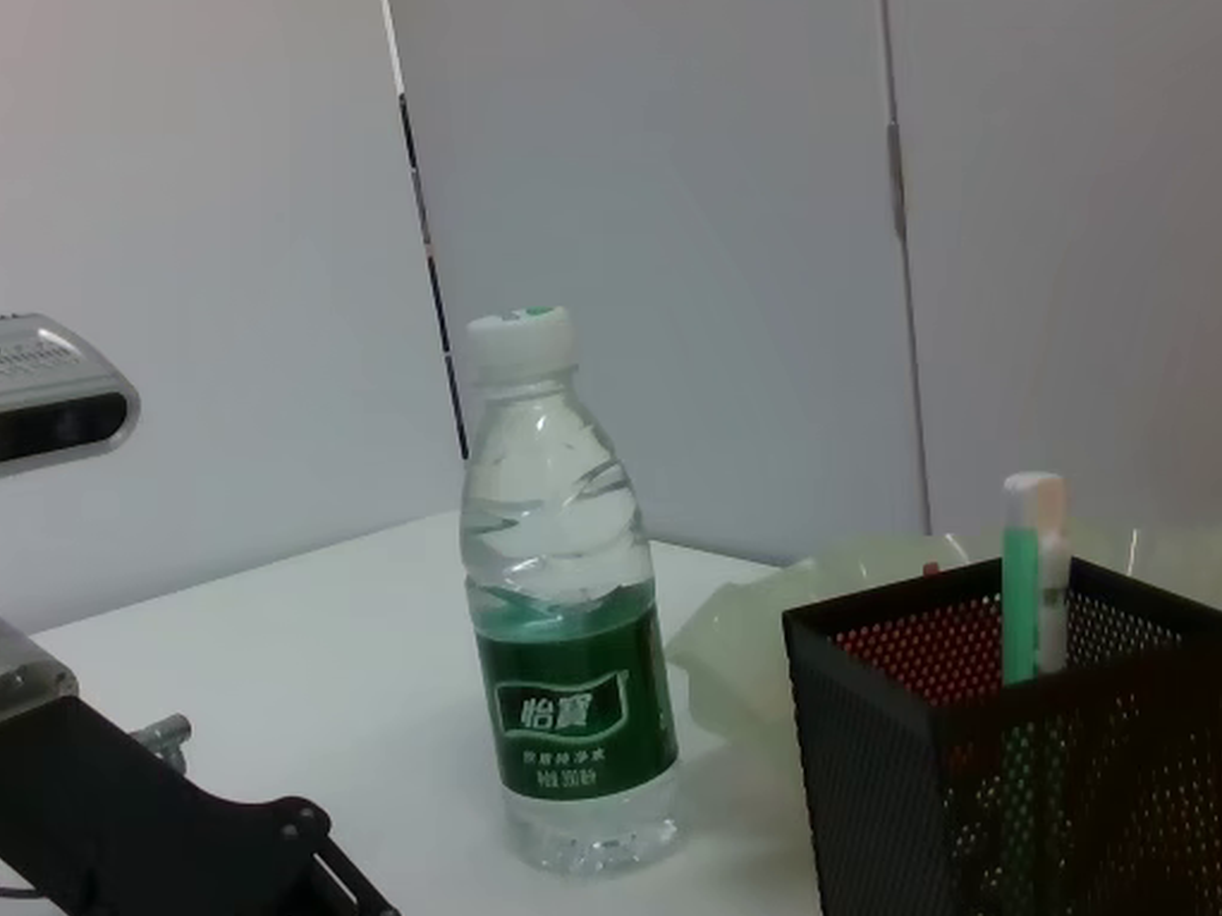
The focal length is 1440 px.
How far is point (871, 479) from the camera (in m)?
0.691
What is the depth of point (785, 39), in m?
0.656
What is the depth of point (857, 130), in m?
0.636
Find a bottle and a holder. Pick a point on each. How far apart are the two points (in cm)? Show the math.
Bottle: pixel (553, 541), depth ~ 44.0 cm
Holder: pixel (1036, 847), depth ~ 30.1 cm
Gap in the image plane ~ 11.6 cm
Depth gap = 44.0 - 30.1 = 13.9 cm
Distance = sqrt(gap in the image plane**2 + depth gap**2) = sqrt(11.6**2 + 13.9**2) = 18.1 cm
